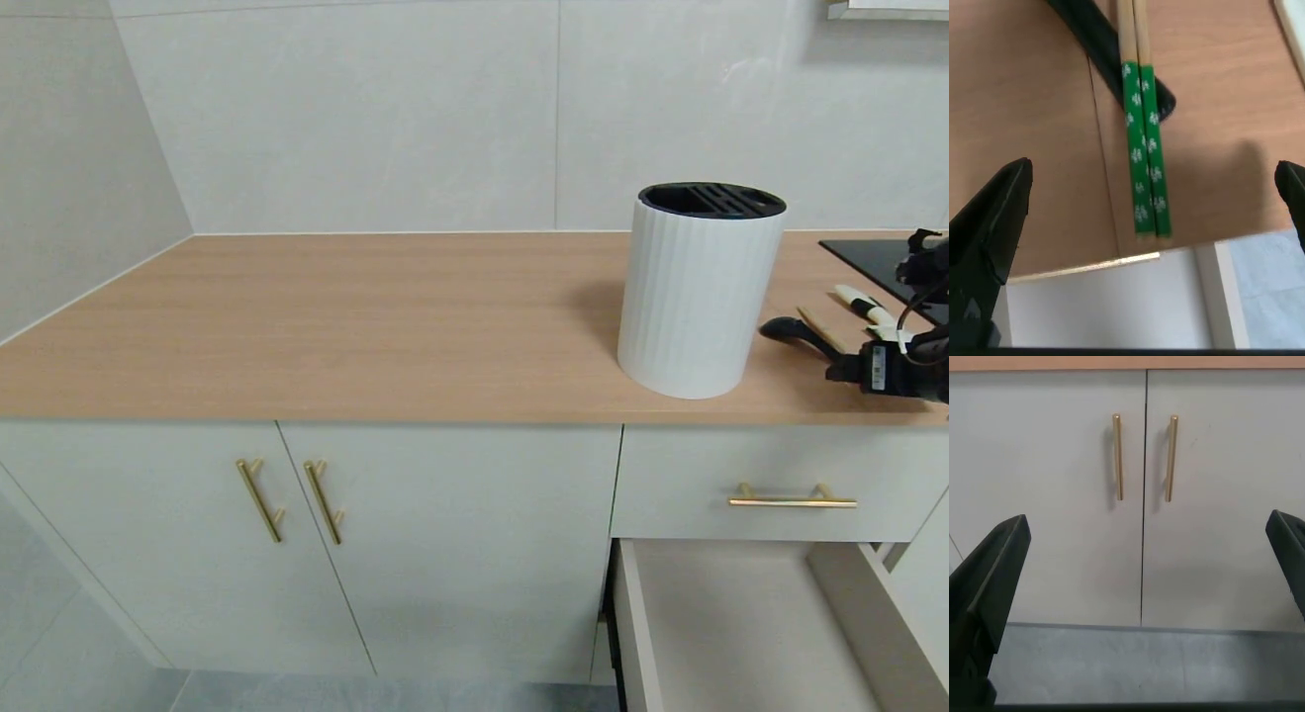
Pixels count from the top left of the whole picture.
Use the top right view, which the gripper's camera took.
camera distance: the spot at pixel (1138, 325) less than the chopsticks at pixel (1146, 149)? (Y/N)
N
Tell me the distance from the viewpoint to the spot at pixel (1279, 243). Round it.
about 0.92 meters
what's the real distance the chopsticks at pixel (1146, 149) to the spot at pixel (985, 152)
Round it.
about 0.07 meters
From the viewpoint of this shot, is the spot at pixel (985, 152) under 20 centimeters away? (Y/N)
Y
